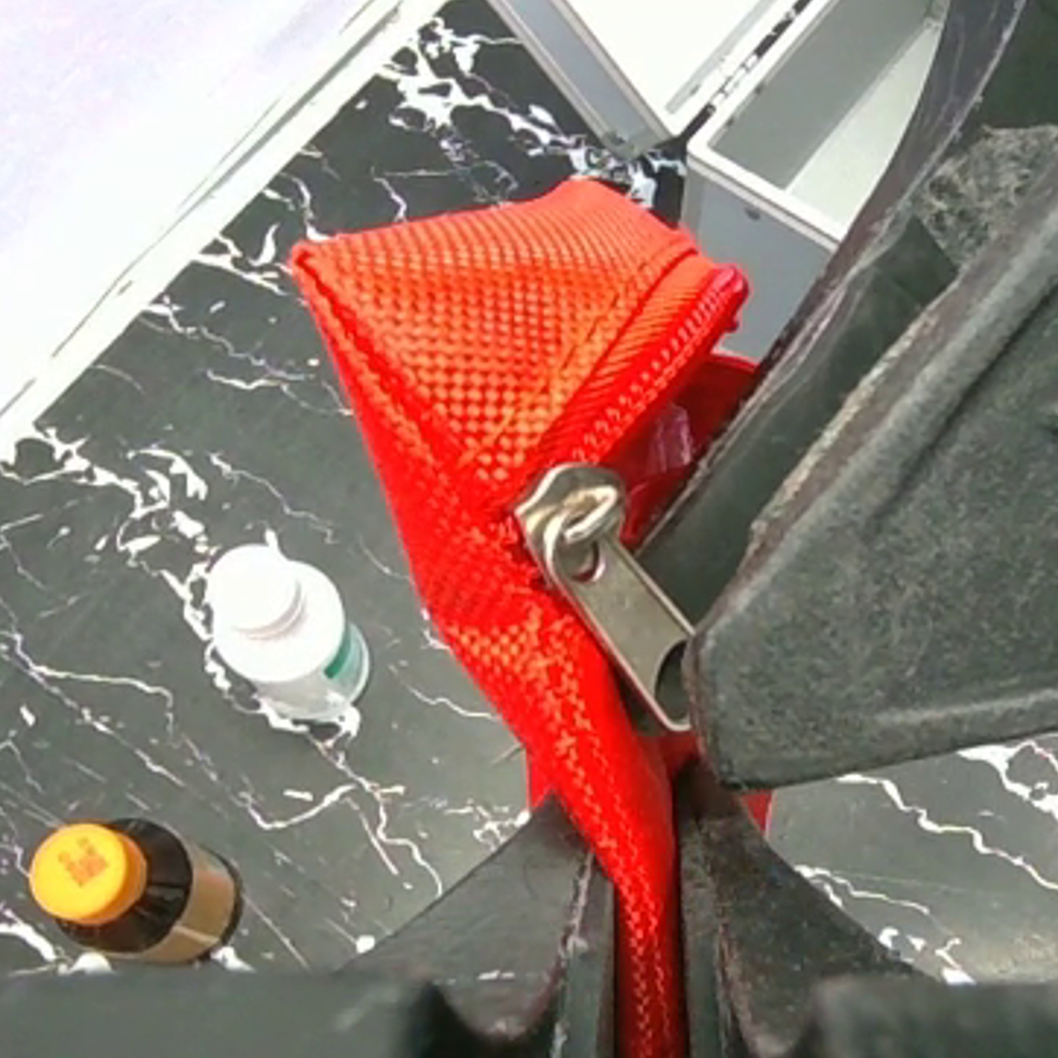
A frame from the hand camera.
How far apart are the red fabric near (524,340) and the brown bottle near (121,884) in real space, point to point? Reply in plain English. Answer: The 3D distance between the red fabric near (524,340) and the brown bottle near (121,884) comes to 12.0 inches.
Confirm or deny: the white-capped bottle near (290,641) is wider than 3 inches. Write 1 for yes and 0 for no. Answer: 0
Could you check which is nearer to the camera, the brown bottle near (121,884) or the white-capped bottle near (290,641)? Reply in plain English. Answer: The brown bottle near (121,884) and the white-capped bottle near (290,641) differ in depth, and the closer of them is the brown bottle.
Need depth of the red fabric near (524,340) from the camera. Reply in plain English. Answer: The z-distance from the camera to the red fabric near (524,340) is 3.9 inches.
